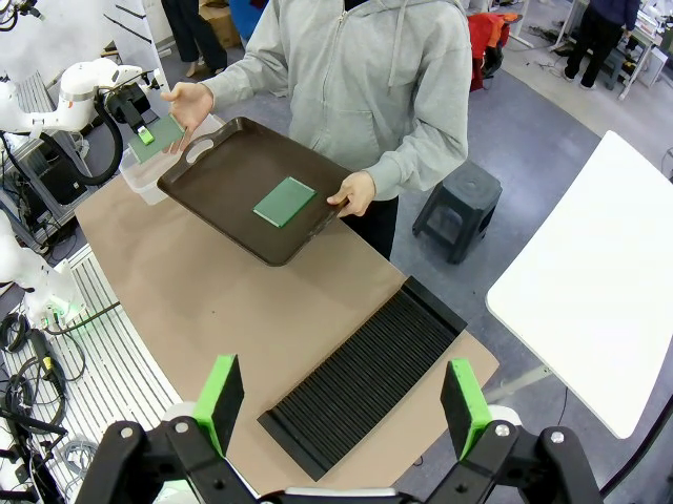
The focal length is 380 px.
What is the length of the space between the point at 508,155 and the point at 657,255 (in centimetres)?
158.7

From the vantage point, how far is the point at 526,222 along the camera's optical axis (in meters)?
2.139

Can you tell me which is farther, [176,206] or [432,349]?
[176,206]

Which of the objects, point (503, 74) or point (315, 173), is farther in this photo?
point (503, 74)

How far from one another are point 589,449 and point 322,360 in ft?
5.370

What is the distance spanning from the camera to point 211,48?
2517mm

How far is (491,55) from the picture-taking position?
93.00 inches

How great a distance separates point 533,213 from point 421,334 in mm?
1756

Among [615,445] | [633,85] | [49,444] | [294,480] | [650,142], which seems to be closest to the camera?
[294,480]

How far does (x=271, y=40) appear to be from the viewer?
0.827m

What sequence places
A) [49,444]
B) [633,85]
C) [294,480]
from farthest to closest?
[633,85]
[49,444]
[294,480]

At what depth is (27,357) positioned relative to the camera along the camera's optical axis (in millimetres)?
906

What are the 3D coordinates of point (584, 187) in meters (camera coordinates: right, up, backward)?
(0.863, 0.253, -1.116)

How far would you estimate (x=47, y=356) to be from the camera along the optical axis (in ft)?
2.912

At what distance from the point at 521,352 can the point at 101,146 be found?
309.4 cm

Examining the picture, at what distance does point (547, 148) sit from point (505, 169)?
0.527m

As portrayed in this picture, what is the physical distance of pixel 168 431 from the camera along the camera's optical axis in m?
0.094

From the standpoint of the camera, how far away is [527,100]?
2759 mm

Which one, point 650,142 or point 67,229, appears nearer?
point 67,229

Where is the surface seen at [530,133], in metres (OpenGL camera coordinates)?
(1.484, 0.967, -2.548)

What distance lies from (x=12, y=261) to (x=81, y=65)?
1.713ft

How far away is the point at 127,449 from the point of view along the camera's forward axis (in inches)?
3.32

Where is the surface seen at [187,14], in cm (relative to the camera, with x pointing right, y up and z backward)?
(-109.0, 179.3, -221.1)
